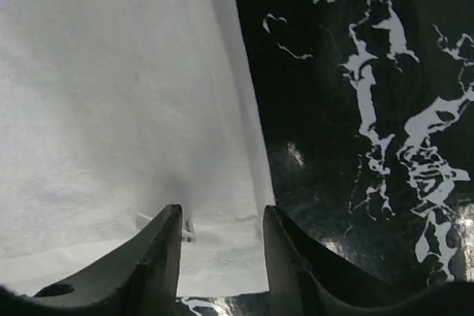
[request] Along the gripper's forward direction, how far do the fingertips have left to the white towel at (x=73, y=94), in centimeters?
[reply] 4.6 cm
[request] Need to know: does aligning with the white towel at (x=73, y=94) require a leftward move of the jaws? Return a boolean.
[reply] true
